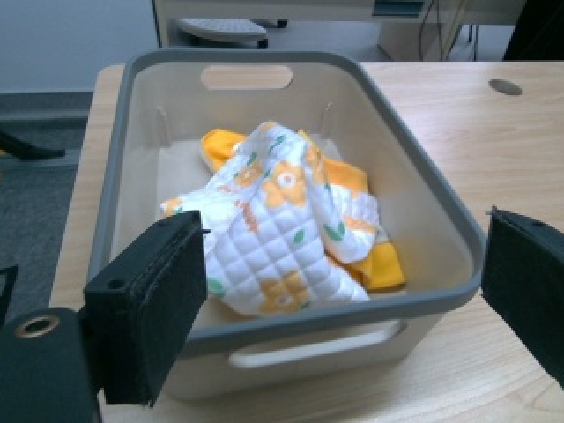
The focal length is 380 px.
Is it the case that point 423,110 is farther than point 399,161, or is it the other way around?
point 423,110

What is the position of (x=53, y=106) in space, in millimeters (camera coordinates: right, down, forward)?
(-815, -376, 1415)

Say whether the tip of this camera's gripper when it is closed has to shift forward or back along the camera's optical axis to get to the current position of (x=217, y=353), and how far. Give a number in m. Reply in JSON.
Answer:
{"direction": "forward", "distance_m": 0.045}

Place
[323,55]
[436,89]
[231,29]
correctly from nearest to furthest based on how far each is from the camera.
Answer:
[323,55] → [436,89] → [231,29]

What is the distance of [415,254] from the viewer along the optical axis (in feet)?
0.841

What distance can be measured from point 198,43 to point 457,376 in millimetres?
1858

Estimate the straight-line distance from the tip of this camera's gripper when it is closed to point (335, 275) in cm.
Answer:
10.2

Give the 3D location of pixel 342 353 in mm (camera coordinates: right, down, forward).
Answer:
(31, 72, 193)

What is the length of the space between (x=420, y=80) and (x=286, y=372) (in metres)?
0.463

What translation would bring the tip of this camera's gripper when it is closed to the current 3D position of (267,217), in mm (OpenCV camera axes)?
(-24, -4, 88)

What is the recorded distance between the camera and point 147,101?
12.86 inches

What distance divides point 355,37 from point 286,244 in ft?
7.078

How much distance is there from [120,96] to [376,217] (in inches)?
8.00

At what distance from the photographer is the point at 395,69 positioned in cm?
54.5

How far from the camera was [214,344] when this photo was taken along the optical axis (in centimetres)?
15.3

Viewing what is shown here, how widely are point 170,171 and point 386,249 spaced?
0.198 m

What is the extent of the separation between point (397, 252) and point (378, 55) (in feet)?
6.228

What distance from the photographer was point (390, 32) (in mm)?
1910

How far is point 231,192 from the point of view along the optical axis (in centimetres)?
27.1

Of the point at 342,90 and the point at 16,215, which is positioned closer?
the point at 342,90

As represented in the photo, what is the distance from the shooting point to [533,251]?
78 mm

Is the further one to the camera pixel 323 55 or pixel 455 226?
pixel 323 55

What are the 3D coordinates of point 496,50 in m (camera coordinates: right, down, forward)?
(1.156, -0.871, 1.983)

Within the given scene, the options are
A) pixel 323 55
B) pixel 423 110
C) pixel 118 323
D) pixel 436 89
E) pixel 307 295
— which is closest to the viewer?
pixel 118 323

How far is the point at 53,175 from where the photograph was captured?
1.205 meters

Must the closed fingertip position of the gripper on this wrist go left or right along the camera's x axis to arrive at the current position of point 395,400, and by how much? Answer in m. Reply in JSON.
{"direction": "right", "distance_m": 0.051}

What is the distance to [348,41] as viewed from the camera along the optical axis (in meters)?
2.032
